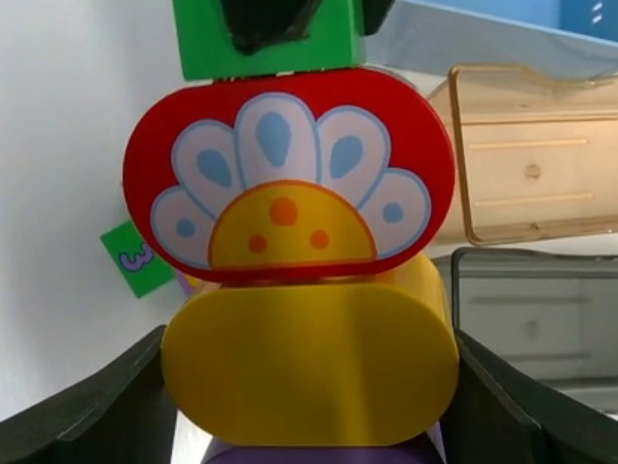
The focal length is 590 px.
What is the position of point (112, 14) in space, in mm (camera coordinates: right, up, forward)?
(-95, 106, 291)

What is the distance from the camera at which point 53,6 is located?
28.5 cm

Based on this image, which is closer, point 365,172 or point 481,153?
point 365,172

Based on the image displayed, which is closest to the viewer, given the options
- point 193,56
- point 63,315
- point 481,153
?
point 193,56

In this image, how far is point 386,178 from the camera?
0.109 metres

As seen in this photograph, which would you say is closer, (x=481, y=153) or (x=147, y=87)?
(x=147, y=87)

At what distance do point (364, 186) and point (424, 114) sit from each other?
1.7 cm

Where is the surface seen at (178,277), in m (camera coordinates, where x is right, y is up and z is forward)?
(-0.058, -0.021, 0.264)

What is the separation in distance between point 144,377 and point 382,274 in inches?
1.99

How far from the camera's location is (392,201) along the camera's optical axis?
0.110 metres

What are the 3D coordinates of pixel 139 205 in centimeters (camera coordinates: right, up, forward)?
(-3.3, 0.5, 11.7)

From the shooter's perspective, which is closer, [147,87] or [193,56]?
[193,56]

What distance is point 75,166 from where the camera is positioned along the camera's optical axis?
28.0cm

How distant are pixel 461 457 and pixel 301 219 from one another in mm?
59

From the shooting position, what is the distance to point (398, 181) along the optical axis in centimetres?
10.9

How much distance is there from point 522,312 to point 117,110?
0.238 meters

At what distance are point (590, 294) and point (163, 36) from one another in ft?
0.892

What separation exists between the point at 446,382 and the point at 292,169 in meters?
0.052

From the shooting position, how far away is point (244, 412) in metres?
0.122

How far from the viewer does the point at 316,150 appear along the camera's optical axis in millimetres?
109

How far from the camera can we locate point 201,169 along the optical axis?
112 millimetres

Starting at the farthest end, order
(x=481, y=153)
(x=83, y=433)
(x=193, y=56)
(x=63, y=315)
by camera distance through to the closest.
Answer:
(x=481, y=153) > (x=63, y=315) > (x=193, y=56) > (x=83, y=433)

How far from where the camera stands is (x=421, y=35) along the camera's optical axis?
0.912 feet
